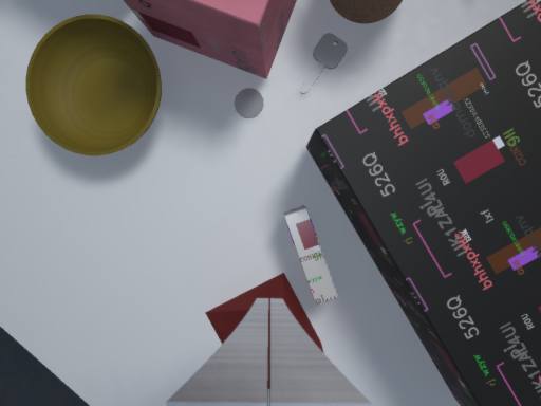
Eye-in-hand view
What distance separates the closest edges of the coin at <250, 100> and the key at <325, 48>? 3.1 cm
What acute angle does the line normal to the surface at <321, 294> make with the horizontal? 90°
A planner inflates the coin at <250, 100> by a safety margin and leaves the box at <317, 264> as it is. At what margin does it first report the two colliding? 8.3 cm
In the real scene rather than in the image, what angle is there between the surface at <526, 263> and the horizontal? 0°
